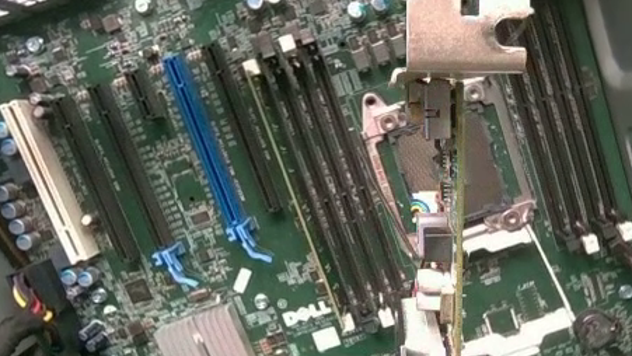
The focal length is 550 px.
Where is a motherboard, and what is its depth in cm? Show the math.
Pixel: (203, 145)
Edges: (63, 284), (599, 81)
Apparent size = sqrt((599 - 63)^2 + (284 - 81)^2) = 573 px
Real size: about 30.5 cm
Depth = focal length * real size / apparent size = 550 * 30.5 / 573 = 29.3 cm
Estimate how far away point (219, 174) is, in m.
0.281
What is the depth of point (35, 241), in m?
0.290
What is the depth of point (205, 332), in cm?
29.5
